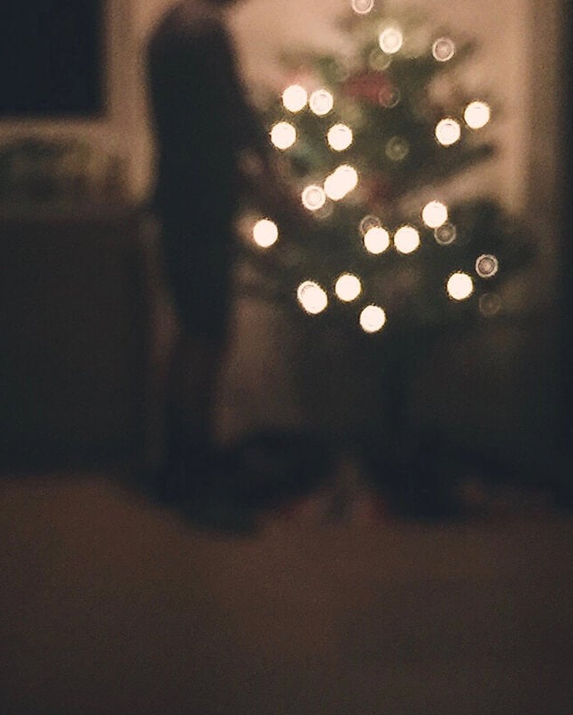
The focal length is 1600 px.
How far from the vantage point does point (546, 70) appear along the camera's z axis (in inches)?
184

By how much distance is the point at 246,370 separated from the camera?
493 centimetres

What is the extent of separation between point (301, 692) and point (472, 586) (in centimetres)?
81

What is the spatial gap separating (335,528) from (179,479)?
484 mm

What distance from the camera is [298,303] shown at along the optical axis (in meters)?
4.28

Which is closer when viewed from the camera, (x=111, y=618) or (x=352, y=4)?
(x=111, y=618)

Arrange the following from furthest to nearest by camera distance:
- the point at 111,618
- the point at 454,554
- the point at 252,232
the point at 252,232, the point at 454,554, the point at 111,618

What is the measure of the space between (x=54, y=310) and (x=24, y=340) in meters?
0.12

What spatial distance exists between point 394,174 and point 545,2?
2.62ft

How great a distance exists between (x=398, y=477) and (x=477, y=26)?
150 cm

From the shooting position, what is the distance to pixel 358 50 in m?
4.35

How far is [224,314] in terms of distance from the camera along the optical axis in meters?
4.09

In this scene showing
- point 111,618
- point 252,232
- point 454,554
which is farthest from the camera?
point 252,232

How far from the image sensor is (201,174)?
401cm

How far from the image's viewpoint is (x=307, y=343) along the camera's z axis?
4.91 meters

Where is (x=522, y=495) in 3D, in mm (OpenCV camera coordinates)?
(626, 366, 4239)

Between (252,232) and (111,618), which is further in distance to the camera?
(252,232)

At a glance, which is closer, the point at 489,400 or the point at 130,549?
the point at 130,549

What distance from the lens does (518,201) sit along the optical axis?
4845 mm

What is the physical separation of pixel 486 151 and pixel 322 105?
461 millimetres

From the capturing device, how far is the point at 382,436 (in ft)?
15.7

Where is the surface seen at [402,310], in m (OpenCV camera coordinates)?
(0.31, -0.13, 4.27)

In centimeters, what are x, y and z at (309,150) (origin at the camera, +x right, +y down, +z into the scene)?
(6, -56, 430)
